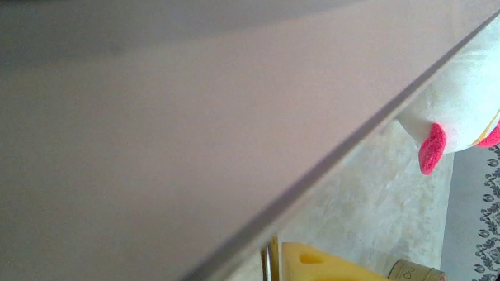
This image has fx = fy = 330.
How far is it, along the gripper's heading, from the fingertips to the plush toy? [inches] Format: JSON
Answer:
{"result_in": 5.4}
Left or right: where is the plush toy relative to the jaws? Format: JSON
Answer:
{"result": "right"}
